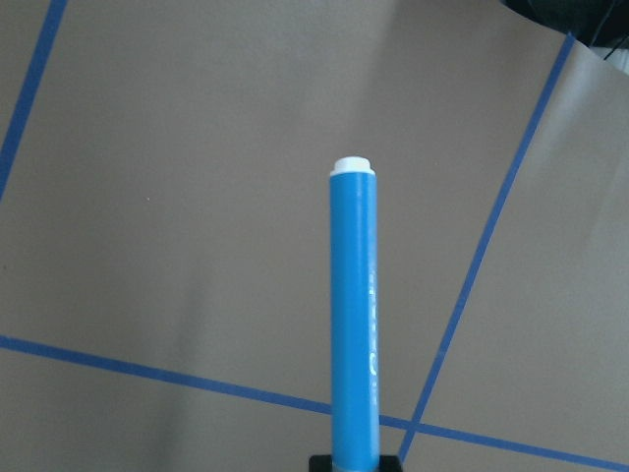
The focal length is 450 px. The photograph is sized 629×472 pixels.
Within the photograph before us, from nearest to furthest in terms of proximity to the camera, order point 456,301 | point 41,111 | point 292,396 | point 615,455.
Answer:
point 41,111, point 292,396, point 456,301, point 615,455

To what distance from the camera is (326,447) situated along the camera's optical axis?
42.7 cm

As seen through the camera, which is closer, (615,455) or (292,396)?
(292,396)

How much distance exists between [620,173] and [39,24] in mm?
533

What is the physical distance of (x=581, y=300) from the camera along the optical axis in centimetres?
47.4

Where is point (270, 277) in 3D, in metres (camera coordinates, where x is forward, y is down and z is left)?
(0.388, 0.037, 0.038)

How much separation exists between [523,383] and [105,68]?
0.485 m

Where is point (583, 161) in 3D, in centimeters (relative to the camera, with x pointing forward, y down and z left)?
(44.8, -7.2, -26.6)

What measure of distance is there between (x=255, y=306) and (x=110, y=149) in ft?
0.554

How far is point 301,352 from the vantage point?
406 millimetres

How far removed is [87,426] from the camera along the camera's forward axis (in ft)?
1.211

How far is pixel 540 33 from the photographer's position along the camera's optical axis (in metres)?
0.415

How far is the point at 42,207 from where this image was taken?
337 mm

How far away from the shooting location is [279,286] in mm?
391

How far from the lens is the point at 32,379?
0.353 metres

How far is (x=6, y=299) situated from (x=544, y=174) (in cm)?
47.8

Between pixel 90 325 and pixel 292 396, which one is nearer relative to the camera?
pixel 90 325

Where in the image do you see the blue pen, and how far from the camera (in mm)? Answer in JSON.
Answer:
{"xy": [354, 305], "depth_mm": 140}
